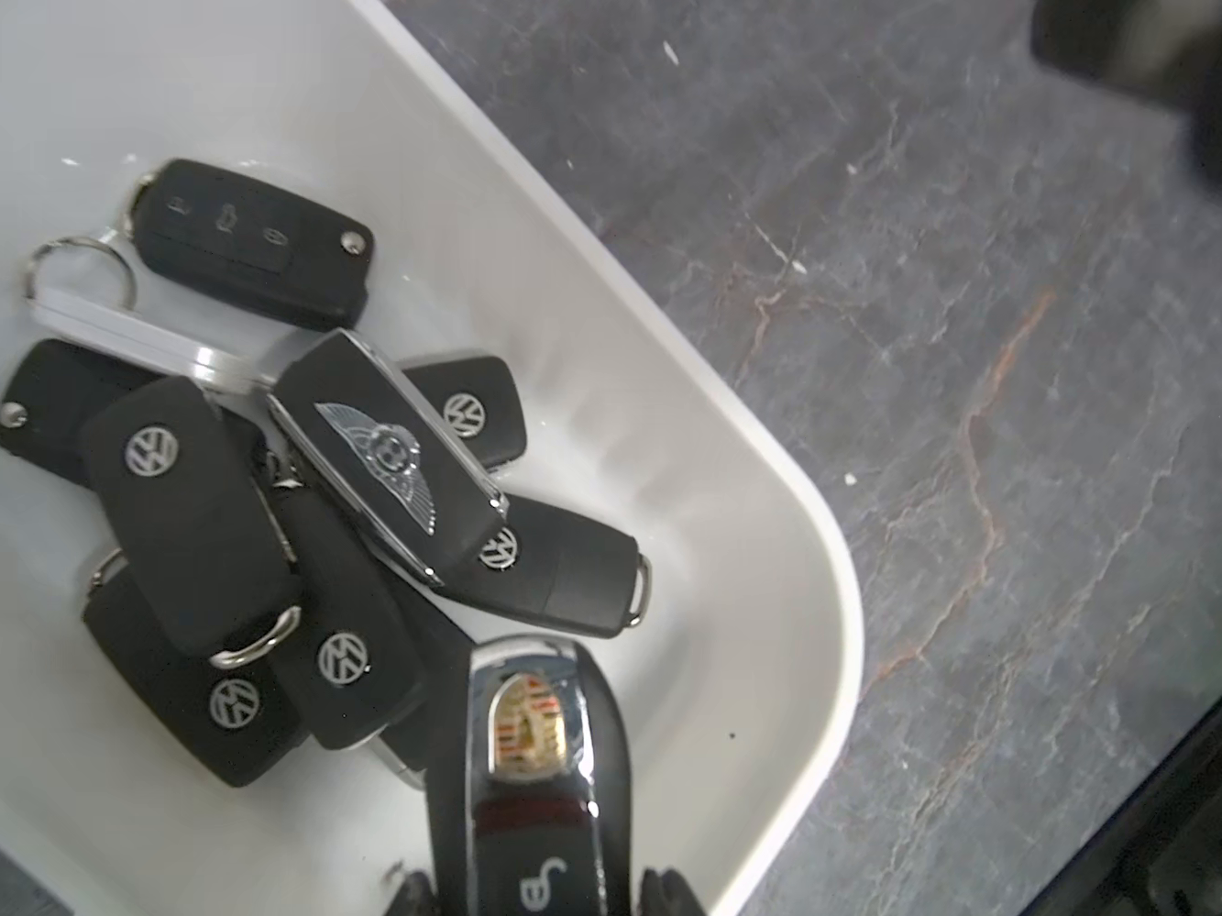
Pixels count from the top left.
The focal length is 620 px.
Q: How wide must the gripper open to fit around the black car key near 225,233?
A. 6.5 centimeters
B. 3.5 centimeters
C. 1.9 centimeters
A: B.
